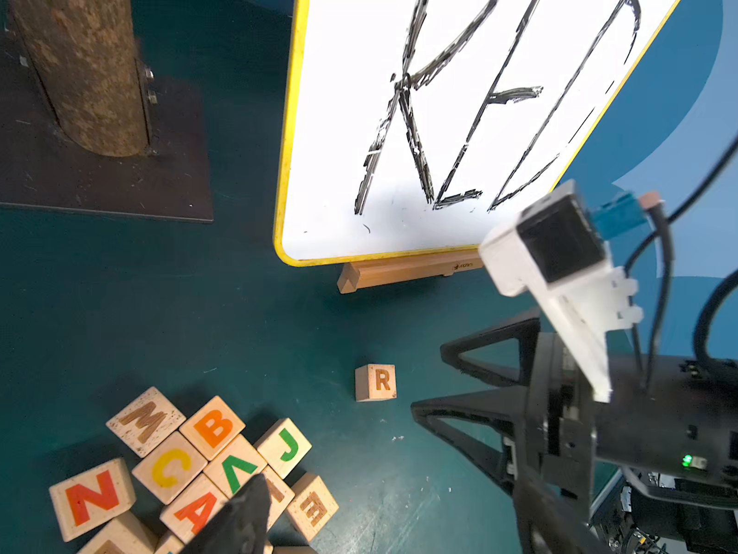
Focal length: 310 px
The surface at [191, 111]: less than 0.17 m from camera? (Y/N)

N

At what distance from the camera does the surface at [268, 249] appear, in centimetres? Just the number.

30.7

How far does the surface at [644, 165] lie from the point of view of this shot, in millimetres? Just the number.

611

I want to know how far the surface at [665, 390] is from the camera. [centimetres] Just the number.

13.0

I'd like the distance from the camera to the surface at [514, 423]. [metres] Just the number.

0.144

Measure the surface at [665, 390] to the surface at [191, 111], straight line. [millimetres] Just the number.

405

